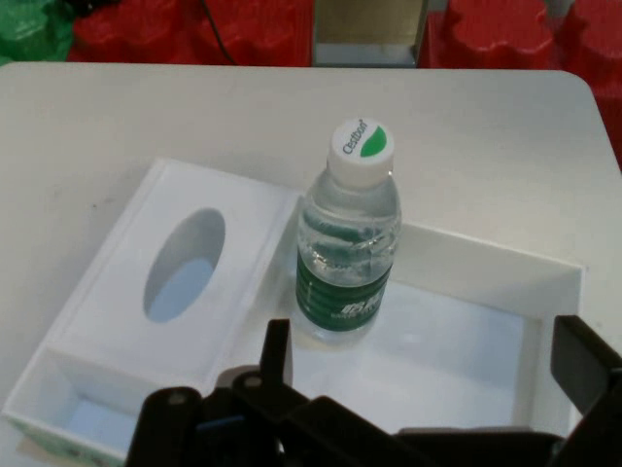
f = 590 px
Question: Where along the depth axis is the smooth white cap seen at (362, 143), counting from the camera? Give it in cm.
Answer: 28.2 cm

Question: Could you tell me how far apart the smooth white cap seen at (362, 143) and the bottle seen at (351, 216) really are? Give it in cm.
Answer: 4.3 cm

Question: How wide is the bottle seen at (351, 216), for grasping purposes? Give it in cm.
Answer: 5.7 cm

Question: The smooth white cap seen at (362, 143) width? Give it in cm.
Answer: 3.0 cm

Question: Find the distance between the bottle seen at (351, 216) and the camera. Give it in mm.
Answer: 308 mm

